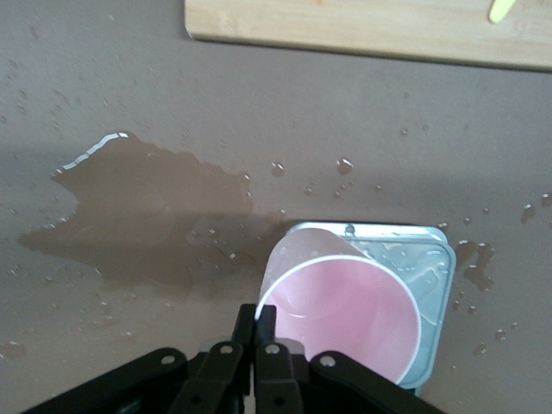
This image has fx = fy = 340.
> What's the camera depth reading for the surface at (x=24, y=288)?
28.8 cm.
> How far back from the lens is the surface at (x=475, y=162)?
30.1 cm.
> Estimate the distance between the camera and the surface at (x=36, y=243).
27.9 cm.
> Estimate, in the real 3D scene, the distance from the surface at (x=24, y=288) to the surface at (x=23, y=227).
5.6 cm.
> What is the Euclidean distance between the surface at (x=36, y=243) and the surface at (x=264, y=49)?
24.8 cm.
> What distance is there between the surface at (x=160, y=226) and the surface at (x=237, y=37)?
16.4 cm.
> What is the depth value of the surface at (x=160, y=226)?
28.6 cm.
